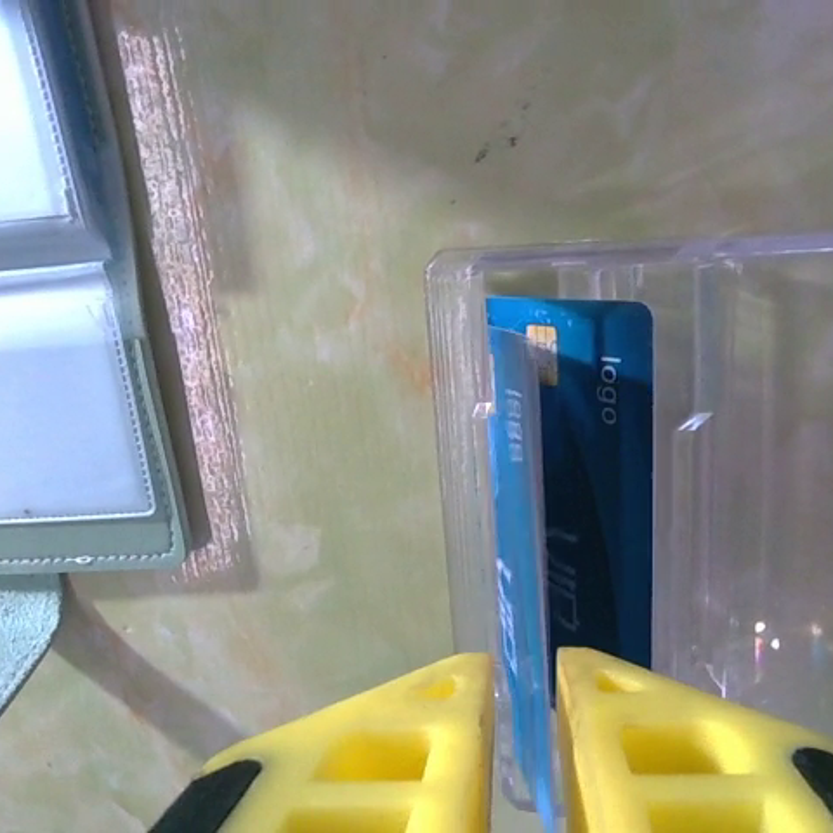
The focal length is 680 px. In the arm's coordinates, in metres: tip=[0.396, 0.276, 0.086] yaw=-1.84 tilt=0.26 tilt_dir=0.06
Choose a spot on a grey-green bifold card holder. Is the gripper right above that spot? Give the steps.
Grey-green bifold card holder: at (66, 486)
Going straight down, the gripper lands at: (533, 630)
Error right in the image ≈ -0.120 m
Error up in the image ≈ 0.009 m
Image right, in the arm's axes = (cos(yaw), sin(yaw)) = (cos(-1.84), sin(-1.84)) = (-0.266, -0.964)
Image up, in the arm's axes = (-sin(yaw), cos(yaw)) = (0.964, -0.266)
Move = error right × image right + error up × image up = -0.120 × (-0.266, -0.964) + 0.009 × (0.964, -0.266) = (0.041, 0.113) m
Goal = tip + move = (0.396, 0.276) + (0.041, 0.113) = (0.437, 0.389) m
Length of the move = √(0.041² + 0.113²) = 0.120 m
Lined up (within 0.02 m)? 0.120 ≥ 0.02, so no
